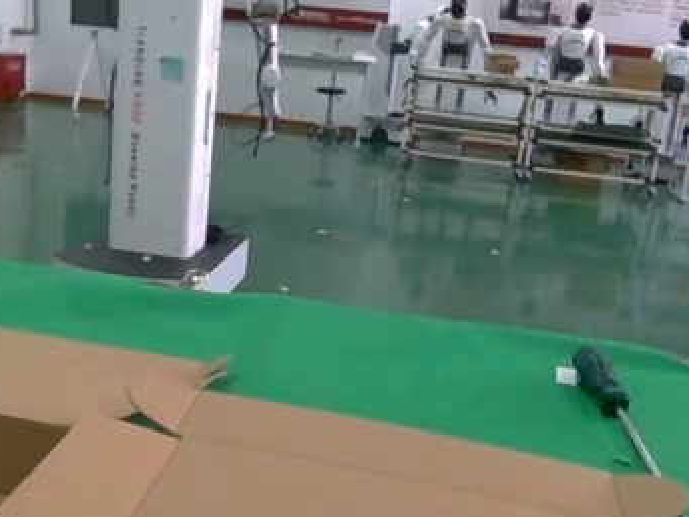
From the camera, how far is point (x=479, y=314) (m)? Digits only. 3.39
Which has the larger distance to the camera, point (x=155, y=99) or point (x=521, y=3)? point (x=521, y=3)
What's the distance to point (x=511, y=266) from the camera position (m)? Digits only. 4.12
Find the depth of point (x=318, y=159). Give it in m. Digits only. 6.15
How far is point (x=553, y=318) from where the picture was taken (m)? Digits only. 3.44
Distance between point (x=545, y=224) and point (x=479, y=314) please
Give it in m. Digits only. 1.84
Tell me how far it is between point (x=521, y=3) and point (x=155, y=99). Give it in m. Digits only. 4.98
